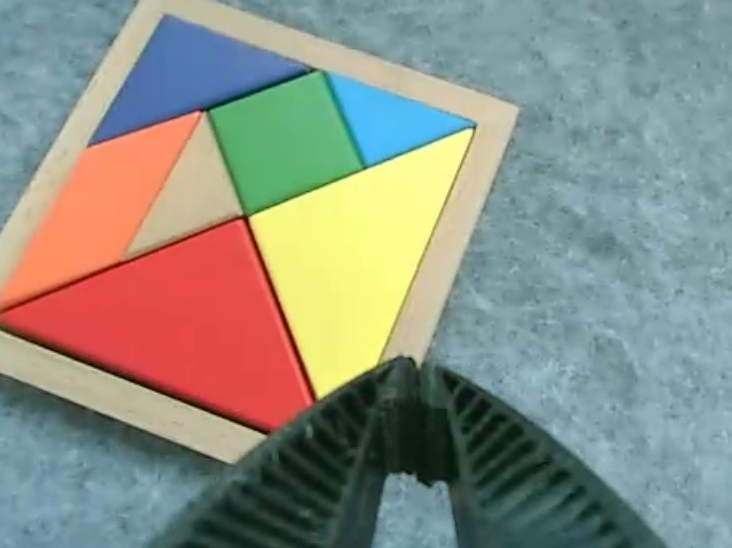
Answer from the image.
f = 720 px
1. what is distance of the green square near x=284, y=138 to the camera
~20.8 centimetres
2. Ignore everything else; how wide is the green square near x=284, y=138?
~3.5 centimetres
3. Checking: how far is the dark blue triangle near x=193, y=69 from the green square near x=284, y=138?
~3.6 centimetres
